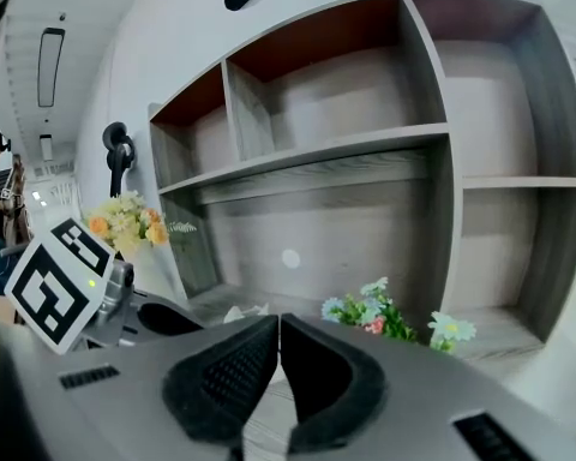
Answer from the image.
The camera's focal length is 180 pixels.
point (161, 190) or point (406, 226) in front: Point (406, 226).
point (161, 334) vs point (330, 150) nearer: Point (161, 334).
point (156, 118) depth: 0.373 meters.
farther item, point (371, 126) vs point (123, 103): Point (123, 103).
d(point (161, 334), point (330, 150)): 0.285 meters.
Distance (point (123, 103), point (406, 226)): 1.471 meters.
